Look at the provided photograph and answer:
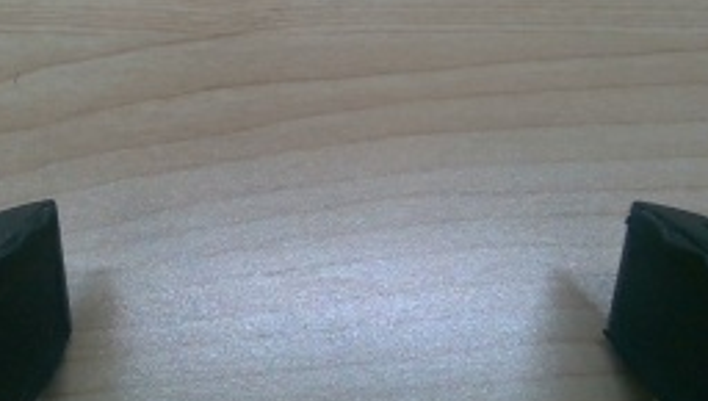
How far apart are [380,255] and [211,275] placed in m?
0.029

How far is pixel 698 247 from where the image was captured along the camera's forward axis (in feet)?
0.254

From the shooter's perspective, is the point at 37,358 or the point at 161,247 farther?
the point at 161,247

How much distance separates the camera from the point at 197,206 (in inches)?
4.14

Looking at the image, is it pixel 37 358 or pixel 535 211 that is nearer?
pixel 37 358

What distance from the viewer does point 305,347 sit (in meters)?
0.096

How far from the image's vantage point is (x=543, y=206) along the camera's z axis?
113 mm

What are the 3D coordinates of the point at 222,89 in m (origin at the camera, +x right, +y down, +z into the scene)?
(-0.026, -0.022, 0.117)

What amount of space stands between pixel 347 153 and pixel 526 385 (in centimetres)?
5.0

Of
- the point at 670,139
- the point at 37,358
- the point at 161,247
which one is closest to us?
the point at 37,358

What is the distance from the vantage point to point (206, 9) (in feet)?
0.415

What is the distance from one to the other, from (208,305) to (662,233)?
6.6cm

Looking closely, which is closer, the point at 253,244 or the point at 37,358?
the point at 37,358

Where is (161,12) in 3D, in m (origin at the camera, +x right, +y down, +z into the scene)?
(-0.041, -0.041, 0.125)

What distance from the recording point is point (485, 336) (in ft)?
0.329

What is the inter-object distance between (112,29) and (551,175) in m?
0.093

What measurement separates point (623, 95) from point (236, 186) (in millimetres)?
79

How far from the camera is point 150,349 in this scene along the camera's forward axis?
0.304 feet

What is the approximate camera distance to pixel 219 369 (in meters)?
0.093

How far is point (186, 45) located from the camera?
0.121m

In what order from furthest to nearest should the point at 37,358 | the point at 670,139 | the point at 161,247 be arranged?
the point at 670,139 > the point at 161,247 > the point at 37,358

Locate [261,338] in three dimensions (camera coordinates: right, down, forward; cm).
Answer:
(-1.5, 2.2, 9.6)

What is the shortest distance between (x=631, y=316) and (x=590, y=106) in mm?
51
